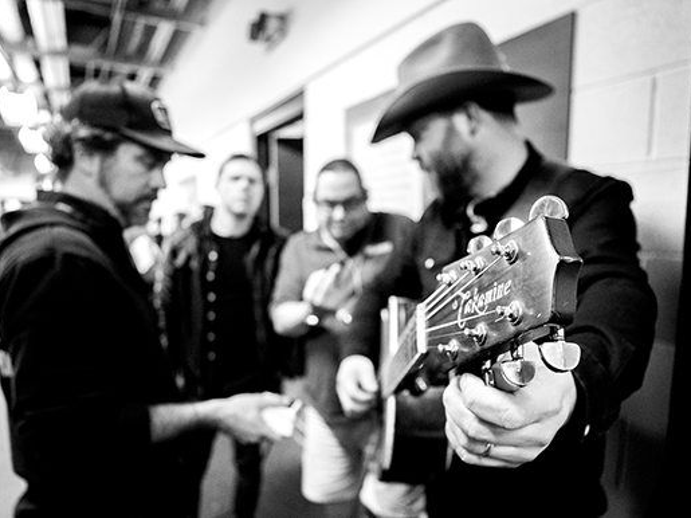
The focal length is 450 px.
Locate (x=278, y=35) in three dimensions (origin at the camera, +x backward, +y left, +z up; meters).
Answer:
(-3.26, 0.50, 1.64)

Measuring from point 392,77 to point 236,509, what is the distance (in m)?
2.27

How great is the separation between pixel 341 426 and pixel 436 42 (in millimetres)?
1486

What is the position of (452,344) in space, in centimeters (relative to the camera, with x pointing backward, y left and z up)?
(-65, -15, -12)

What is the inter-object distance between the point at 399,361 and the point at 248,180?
1.52 metres

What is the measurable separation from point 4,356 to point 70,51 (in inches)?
231

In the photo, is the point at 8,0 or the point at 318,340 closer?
the point at 318,340

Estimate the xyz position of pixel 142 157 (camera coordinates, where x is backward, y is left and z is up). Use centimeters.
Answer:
(-135, 63, 31)

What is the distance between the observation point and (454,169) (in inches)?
45.3

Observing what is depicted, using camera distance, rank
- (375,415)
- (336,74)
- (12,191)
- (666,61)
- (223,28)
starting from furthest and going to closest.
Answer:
(12,191) → (223,28) → (336,74) → (375,415) → (666,61)

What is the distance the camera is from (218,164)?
5080 millimetres

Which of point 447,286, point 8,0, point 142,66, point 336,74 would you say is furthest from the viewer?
point 142,66

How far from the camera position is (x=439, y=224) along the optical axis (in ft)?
4.24

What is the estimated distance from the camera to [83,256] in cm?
106

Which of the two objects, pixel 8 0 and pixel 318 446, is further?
pixel 8 0

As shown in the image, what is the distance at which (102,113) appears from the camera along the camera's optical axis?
50.5 inches

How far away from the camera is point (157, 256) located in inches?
113

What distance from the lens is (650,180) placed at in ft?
3.93

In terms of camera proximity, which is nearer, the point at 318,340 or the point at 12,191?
the point at 318,340

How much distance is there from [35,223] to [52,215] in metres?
0.07

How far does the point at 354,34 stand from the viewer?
97.6 inches

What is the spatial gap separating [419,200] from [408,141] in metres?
0.31

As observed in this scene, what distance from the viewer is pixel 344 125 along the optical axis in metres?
2.70
